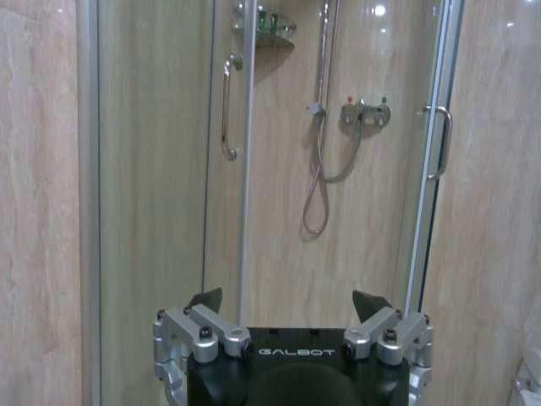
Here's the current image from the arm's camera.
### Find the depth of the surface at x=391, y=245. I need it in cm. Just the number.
118.6

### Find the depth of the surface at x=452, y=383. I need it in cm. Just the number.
111.8

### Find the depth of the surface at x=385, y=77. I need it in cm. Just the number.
117.4

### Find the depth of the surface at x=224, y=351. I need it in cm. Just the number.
14.3

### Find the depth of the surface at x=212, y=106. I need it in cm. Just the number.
60.2

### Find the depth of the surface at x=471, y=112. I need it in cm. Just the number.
106.2

